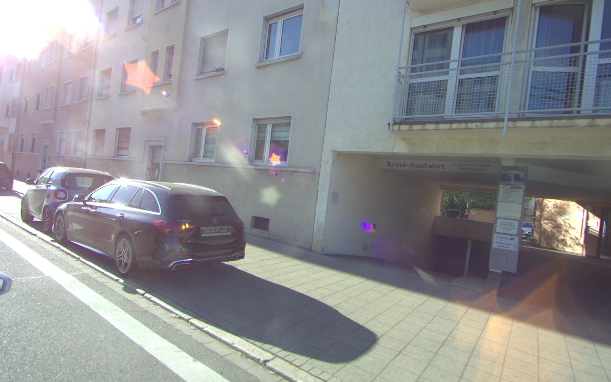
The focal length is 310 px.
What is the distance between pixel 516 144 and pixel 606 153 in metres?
1.27

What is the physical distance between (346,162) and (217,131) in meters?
5.00

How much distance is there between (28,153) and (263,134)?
2513 centimetres

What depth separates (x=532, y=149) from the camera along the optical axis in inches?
225

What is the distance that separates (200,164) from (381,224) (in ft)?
22.2

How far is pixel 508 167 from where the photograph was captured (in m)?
7.18

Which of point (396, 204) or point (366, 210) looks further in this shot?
point (396, 204)

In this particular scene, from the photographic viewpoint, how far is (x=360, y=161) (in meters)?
9.28

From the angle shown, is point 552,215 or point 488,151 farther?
point 552,215

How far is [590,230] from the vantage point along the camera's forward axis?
551 inches

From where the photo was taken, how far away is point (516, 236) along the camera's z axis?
23.1ft

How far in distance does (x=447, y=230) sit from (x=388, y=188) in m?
7.09

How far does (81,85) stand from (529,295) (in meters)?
23.9

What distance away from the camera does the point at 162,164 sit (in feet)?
41.9

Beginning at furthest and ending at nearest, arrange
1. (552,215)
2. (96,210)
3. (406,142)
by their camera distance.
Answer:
(552,215)
(406,142)
(96,210)

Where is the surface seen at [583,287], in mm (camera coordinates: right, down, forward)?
(5862, 1801, 6647)

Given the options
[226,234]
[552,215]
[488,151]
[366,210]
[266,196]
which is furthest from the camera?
[552,215]

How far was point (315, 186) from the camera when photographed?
828 cm

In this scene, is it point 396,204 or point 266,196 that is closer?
point 266,196

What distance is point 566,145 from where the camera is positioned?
17.9 ft

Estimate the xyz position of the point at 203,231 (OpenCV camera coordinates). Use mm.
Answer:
(-1576, 467, 4791)

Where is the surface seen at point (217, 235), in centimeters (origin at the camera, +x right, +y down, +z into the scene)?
(-142, 54, 500)

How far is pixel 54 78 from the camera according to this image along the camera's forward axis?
21.6 metres
